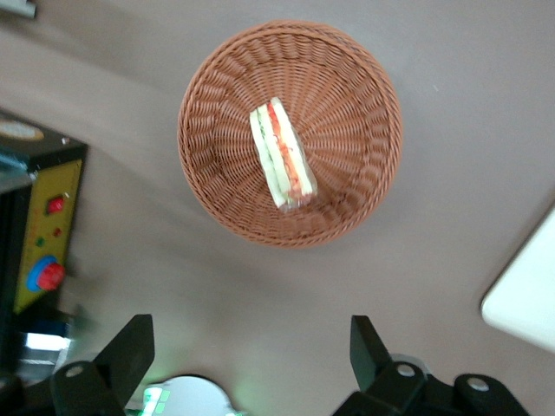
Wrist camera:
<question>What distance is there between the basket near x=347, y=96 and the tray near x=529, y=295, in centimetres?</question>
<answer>I'd say 43.4 cm.</answer>
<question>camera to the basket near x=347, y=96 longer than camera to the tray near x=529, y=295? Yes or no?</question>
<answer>No</answer>
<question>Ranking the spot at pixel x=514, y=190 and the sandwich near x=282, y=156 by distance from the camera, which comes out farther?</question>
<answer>That's the spot at pixel x=514, y=190.</answer>
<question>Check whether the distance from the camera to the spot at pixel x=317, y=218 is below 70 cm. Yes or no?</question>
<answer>Yes</answer>
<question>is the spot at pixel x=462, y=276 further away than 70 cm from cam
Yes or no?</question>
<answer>No</answer>
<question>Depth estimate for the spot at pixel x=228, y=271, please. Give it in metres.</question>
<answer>The spot at pixel x=228, y=271 sits about 0.572 m away.</answer>
